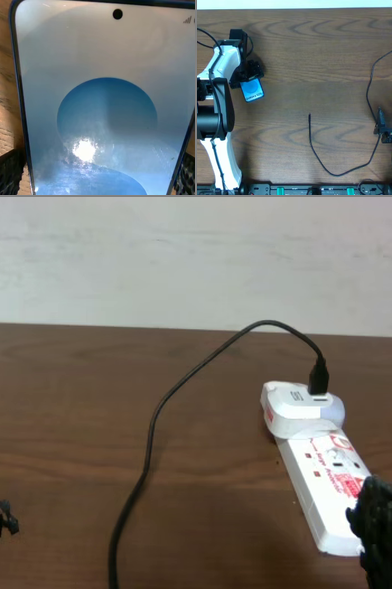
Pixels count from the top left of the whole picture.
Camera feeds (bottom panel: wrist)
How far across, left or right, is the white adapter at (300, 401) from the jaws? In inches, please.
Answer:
5.0 to the right
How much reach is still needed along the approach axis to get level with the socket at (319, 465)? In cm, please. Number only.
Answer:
18.7
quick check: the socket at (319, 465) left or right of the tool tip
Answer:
right
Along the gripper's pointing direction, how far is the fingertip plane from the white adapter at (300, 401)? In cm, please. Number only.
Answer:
23.2
